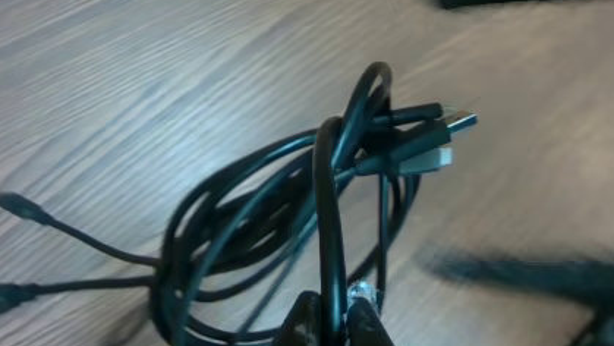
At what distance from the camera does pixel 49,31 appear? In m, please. 0.451m
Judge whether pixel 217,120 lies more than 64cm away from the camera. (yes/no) no
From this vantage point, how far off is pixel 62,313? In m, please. 0.425m
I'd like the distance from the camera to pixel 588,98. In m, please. 0.596m
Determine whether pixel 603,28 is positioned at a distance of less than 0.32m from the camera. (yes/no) no
